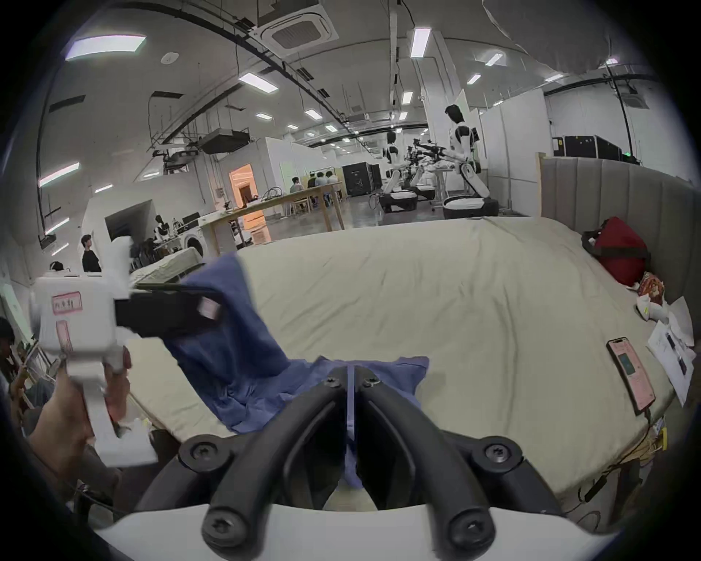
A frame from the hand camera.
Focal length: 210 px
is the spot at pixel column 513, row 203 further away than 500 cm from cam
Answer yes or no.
No
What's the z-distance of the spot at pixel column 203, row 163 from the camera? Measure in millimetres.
5491 mm
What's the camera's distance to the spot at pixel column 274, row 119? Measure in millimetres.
6327 mm
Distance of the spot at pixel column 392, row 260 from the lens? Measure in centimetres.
64.5 cm
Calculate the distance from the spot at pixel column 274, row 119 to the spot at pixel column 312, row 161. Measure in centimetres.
251.0 cm
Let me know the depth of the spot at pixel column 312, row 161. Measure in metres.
7.175 m
